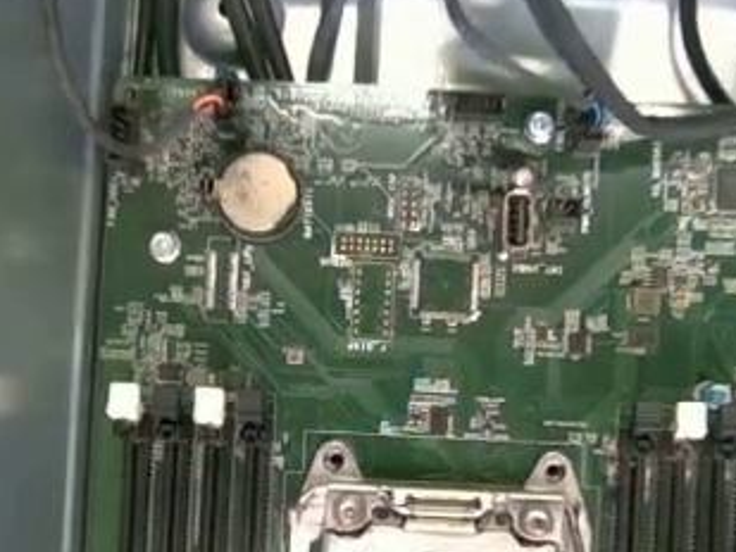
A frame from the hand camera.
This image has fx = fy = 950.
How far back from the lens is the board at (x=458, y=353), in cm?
about 24.0 cm

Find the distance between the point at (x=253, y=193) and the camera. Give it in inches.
about 9.5 in

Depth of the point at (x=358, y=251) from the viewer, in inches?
about 9.6 in

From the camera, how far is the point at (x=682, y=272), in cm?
about 24.0 cm

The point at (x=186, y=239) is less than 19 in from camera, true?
yes

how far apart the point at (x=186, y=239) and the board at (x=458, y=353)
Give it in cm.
about 7.5 cm

